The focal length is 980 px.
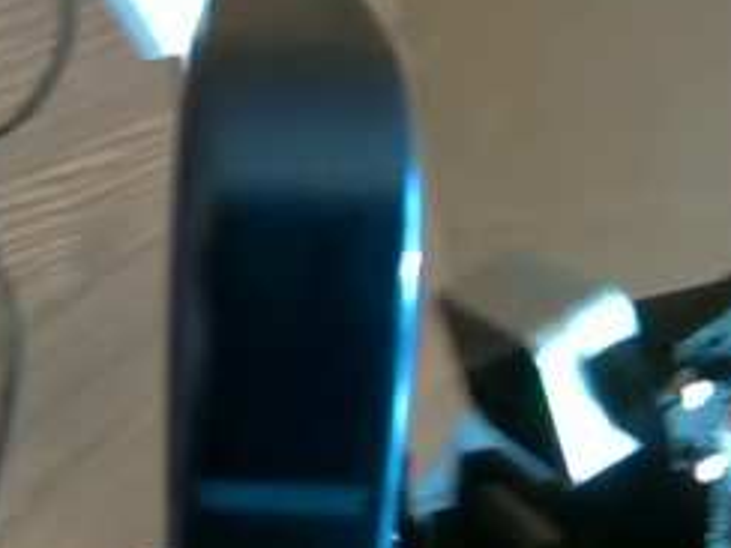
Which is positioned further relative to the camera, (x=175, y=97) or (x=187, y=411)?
(x=175, y=97)

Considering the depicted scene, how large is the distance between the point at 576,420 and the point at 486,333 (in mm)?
26

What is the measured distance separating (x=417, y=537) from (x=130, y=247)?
0.36 metres

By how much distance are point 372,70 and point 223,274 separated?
0.01 m

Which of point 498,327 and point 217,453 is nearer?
point 217,453

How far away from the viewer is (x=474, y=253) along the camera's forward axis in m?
1.05

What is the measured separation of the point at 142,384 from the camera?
603 mm

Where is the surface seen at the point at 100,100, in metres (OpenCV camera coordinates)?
(-0.162, -0.106, 0.578)

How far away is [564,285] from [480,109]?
78.7cm

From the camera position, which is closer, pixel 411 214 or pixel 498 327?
pixel 411 214

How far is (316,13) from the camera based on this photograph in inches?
2.62

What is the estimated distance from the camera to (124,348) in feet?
1.93

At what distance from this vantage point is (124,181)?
0.59 metres

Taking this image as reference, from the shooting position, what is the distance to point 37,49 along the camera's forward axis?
531 millimetres

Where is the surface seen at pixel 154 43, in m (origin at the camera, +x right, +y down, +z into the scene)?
(-0.135, -0.148, 0.608)

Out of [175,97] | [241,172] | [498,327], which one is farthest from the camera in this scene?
[175,97]

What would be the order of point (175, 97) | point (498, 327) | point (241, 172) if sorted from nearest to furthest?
point (241, 172) < point (498, 327) < point (175, 97)

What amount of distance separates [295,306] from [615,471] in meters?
0.19

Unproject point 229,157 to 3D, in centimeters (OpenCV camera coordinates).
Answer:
(-0.8, -0.7, 5.4)

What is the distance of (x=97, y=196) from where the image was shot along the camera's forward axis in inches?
22.50

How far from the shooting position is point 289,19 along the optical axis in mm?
64

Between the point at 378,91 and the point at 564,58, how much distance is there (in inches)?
36.42

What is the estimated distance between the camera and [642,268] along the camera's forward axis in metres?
0.99
